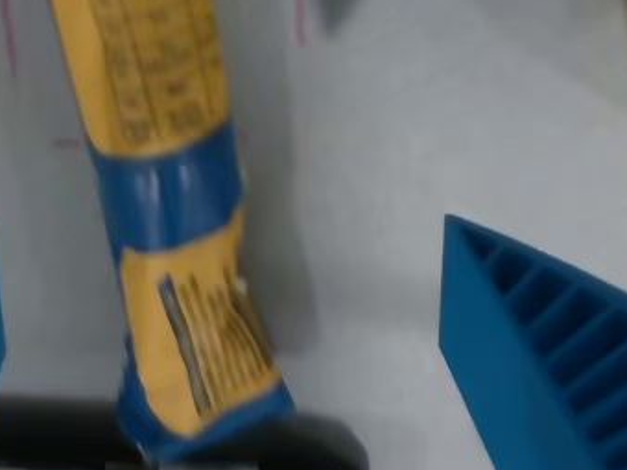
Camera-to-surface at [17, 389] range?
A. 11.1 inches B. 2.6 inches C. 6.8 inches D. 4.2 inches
A.

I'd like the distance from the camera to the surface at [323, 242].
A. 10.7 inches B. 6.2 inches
A.

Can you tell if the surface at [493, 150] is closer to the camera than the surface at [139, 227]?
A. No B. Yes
A.

